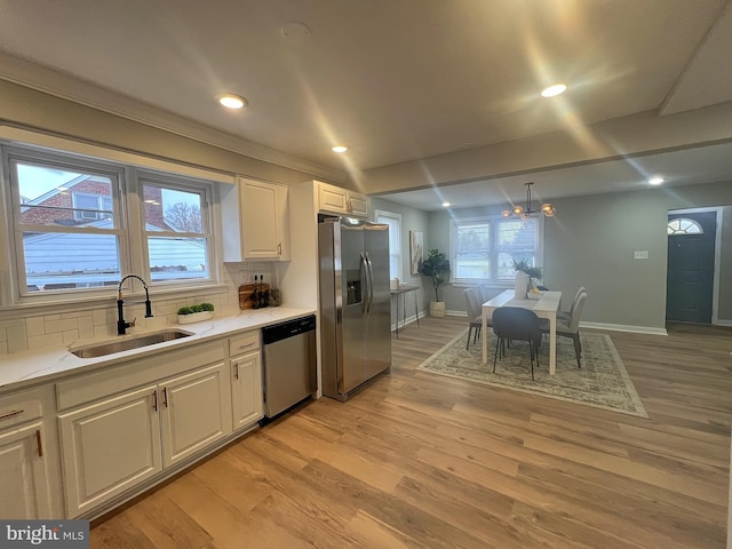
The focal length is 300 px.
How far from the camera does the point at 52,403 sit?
151 cm

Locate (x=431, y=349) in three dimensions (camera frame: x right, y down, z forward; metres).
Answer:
(1.00, 1.14, 4.63)

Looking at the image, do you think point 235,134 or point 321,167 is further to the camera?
point 321,167

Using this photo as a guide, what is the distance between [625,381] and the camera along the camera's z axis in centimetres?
334

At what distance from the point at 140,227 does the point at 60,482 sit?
1670mm

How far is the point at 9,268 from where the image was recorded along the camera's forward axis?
1.80 metres

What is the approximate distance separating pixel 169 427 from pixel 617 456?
307 cm

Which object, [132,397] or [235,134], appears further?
[235,134]

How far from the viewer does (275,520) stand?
1.70 meters

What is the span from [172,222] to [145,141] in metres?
0.67

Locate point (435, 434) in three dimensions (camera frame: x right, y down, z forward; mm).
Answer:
(565, 1302, 2486)

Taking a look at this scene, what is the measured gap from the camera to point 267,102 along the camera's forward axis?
6.98 ft

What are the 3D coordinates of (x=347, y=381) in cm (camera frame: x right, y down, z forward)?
(-19, 108, 307)

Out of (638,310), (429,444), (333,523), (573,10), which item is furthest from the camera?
(638,310)

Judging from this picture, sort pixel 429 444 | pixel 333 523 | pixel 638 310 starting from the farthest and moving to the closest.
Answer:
pixel 638 310 → pixel 429 444 → pixel 333 523

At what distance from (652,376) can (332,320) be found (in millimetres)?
3679

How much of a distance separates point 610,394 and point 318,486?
9.77 feet

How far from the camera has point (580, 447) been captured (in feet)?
7.45

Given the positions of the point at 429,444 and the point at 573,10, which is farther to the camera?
the point at 429,444

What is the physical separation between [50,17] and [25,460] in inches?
80.0

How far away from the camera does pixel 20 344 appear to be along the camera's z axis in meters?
1.83

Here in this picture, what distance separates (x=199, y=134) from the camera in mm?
2490

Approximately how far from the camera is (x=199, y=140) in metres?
2.52
